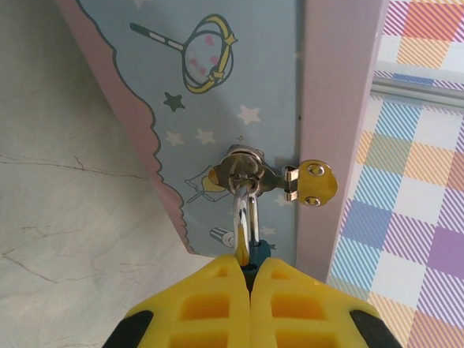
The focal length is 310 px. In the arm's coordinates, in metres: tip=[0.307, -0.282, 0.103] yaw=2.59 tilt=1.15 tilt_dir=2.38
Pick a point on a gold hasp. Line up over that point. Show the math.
Gold hasp: pixel (314, 182)
Spot straight below the gripper: (57, 197)
Gap right in the picture ≈ 0.026 m
Gap up in the picture ≈ 0.019 m
Picture right, in the arm's axes = (cos(yaw), sin(yaw)) = (cos(2.59), sin(2.59)) = (-0.852, 0.524)
Picture up, in the arm's axes = (-sin(yaw), cos(yaw)) = (-0.524, -0.852)
Move = gap right × picture right + gap up × picture up = 0.026 × (-0.852, 0.524) + 0.019 × (-0.524, -0.852) = (-0.032, -0.003) m
New position = tip + move = (0.307, -0.282) + (-0.032, -0.003) = (0.275, -0.285) m
Length of the move = √((-0.032)² + (-0.003)²) = 0.032 m
Lined up before moving (within 0.02 m)? 0.032 ≥ 0.02, so no
